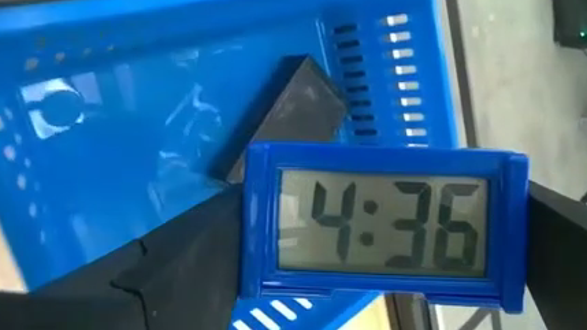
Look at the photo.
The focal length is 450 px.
Q: What's your best estimate of how long the small blue clock is? Give it in cm. Round it. Spell it out.
A: six centimetres
Q: Which of these two is further from the camera: the small blue clock, the blue tray?
A: the blue tray
Q: Quick one: is the small blue clock under 5 centimetres wide? (Y/N)
A: Y
